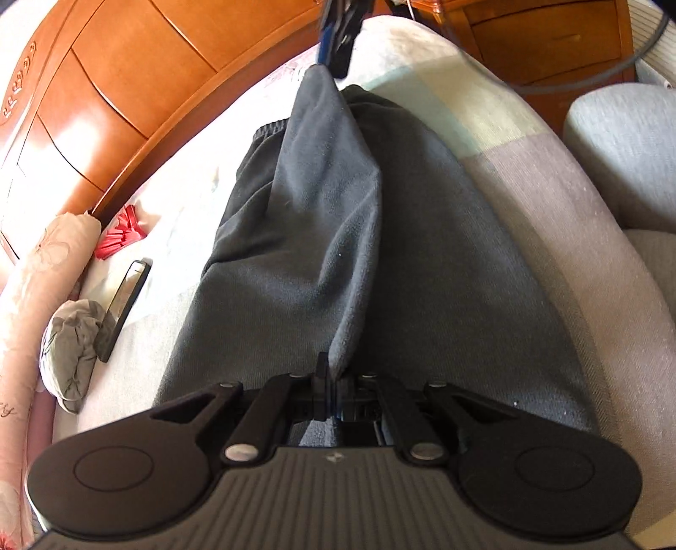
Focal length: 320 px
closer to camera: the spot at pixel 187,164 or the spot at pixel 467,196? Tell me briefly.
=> The spot at pixel 467,196, by the look of it.
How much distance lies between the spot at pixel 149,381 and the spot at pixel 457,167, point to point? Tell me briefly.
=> I'd say 31.5 cm.
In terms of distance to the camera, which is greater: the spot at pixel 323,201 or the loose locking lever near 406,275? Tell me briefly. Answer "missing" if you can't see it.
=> missing
